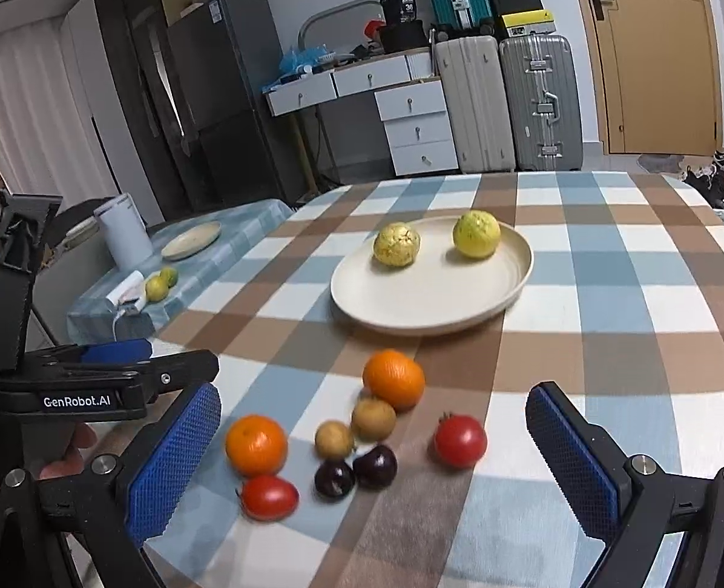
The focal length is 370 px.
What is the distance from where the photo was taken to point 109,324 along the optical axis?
0.812m

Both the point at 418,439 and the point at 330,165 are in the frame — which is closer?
the point at 418,439

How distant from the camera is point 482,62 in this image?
141.8cm

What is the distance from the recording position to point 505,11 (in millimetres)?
1325

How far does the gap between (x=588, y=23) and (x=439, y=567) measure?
2457 mm

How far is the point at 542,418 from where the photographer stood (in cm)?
9.8

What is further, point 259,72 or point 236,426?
point 259,72

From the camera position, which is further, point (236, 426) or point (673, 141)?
point (673, 141)

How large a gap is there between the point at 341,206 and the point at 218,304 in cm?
29.5

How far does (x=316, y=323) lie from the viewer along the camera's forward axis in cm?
36.5

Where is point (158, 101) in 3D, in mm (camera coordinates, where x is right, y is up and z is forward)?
(-1497, 1386, 2147)

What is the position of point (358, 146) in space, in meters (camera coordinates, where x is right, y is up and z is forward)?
(-0.030, 0.967, 2.316)

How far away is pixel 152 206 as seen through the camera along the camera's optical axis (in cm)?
280.6

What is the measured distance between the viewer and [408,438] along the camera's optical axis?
22.7 centimetres

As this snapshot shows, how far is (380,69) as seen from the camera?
5.302 ft

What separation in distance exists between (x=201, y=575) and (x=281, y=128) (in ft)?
7.594

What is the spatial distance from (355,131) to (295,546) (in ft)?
7.917
